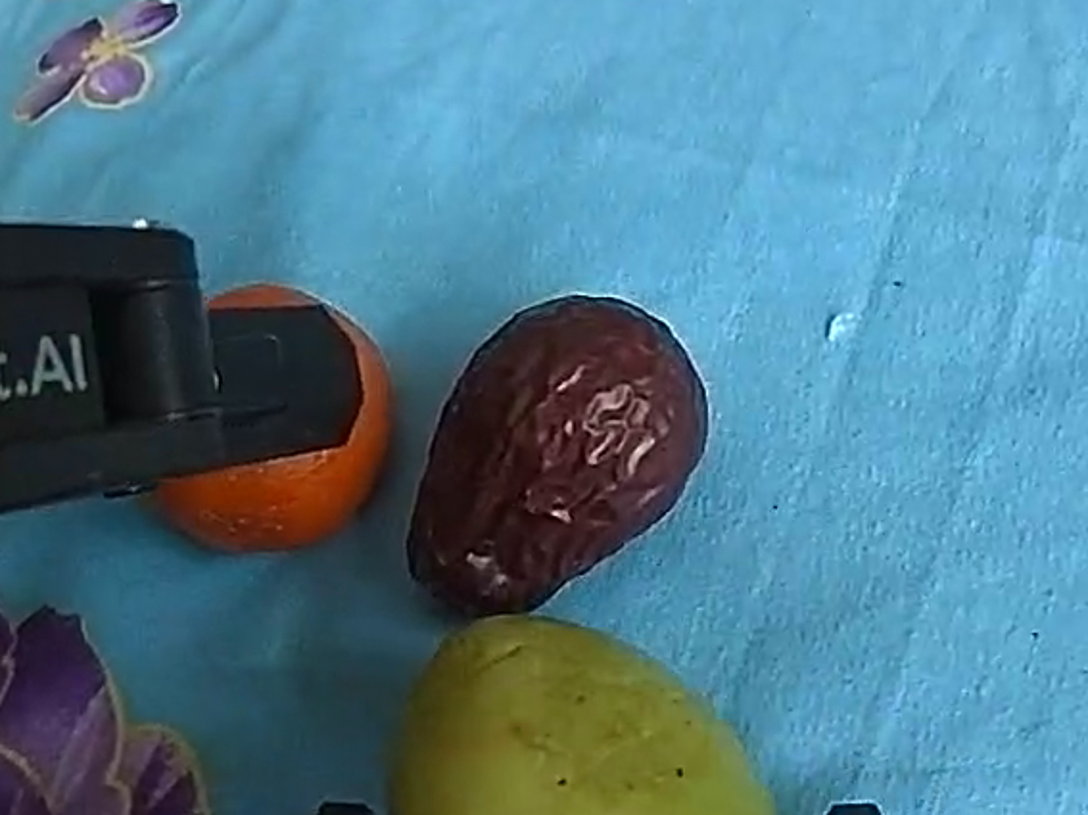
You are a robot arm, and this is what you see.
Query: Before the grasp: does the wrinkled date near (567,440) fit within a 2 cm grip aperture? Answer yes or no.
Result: no
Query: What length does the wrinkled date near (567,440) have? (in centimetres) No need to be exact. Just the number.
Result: 4
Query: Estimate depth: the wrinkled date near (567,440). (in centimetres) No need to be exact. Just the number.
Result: 14
